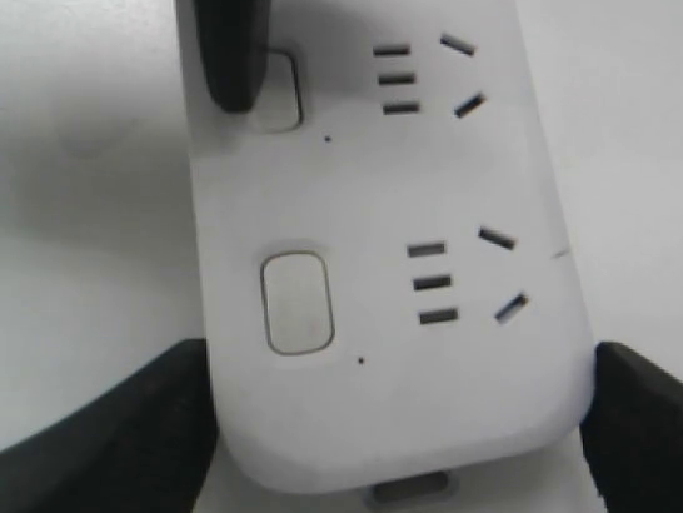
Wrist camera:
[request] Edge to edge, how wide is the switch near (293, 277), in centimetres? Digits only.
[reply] 1.0
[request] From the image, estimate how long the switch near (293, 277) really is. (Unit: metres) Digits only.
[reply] 0.016
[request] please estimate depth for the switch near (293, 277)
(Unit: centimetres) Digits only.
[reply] 9.9
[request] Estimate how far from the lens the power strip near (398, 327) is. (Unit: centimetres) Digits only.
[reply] 10.0
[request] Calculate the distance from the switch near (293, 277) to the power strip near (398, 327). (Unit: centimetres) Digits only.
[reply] 1.9
